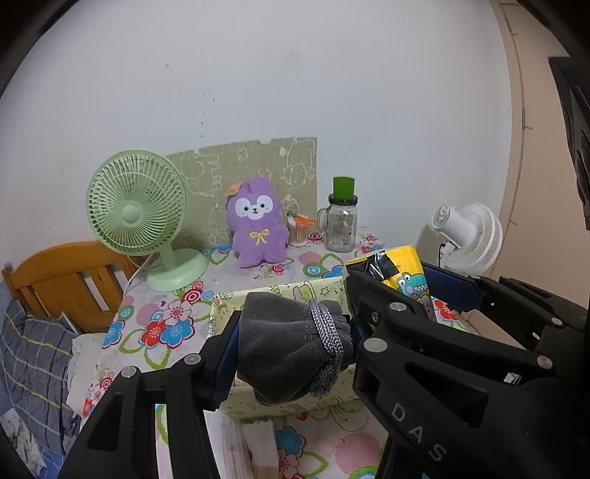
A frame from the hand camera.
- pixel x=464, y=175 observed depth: 0.728 metres
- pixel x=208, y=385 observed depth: 0.066 metres
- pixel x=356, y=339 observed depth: 0.102 metres
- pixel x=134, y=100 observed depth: 0.365 metres
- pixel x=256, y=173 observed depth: 0.569 metres
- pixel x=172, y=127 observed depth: 0.444 metres
